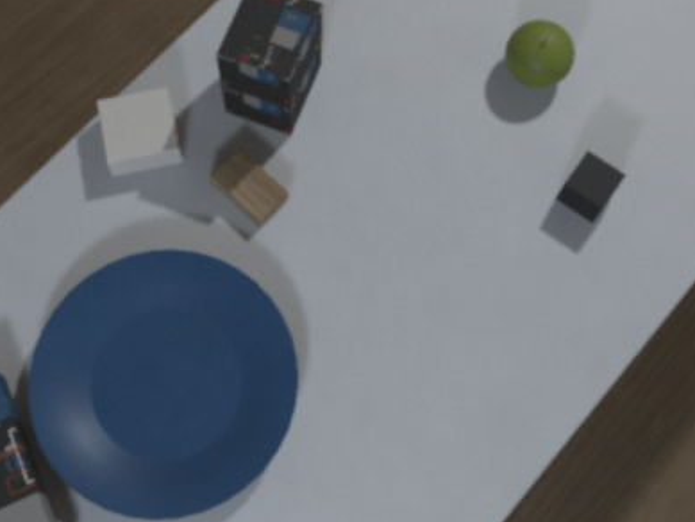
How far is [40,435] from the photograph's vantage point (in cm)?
91.0

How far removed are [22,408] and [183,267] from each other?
0.587ft

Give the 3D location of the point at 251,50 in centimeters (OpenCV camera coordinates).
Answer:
(-8.0, -17.4, 90.9)

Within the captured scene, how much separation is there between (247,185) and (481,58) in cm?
25.7

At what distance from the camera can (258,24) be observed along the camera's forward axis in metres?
0.92

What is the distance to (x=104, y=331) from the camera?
95.4cm

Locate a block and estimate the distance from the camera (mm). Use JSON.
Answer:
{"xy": [249, 186], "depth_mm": 981}

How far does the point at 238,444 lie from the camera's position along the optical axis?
928mm

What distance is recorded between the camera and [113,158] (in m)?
0.97

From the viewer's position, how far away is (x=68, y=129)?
1.75 meters

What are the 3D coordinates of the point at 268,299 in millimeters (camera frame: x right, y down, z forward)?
(-67, 32, 948)

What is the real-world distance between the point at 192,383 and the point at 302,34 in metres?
0.31

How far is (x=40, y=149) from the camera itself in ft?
5.69

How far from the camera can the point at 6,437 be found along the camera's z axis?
0.90 meters

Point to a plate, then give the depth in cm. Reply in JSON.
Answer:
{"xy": [163, 385], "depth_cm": 94.5}

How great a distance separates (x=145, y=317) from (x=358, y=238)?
199mm
